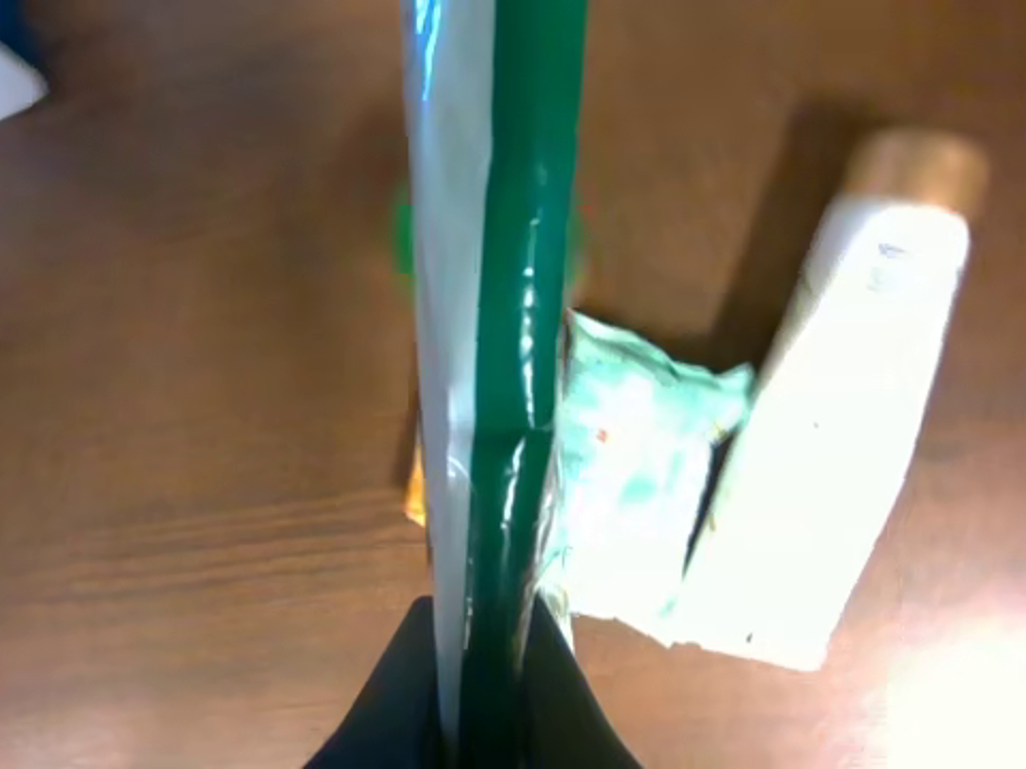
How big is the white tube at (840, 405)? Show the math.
Physical span ≈ 21.4 cm
Endpoints: (741, 655), (947, 137)
Span in pixels = sqrt((947 - 741)^2 + (655 - 137)^2) = 557 px
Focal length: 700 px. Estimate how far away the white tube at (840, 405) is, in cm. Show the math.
Depth = focal length * physical span / span in pixels = 700 * 21.4 / 557 = 26.9 cm
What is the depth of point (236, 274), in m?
0.36
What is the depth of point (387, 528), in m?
0.34
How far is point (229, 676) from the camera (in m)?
0.36
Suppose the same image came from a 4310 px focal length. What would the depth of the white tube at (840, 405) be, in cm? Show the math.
Depth = focal length * physical span / span in pixels = 4310 * 21.4 / 557 = 165.6 cm
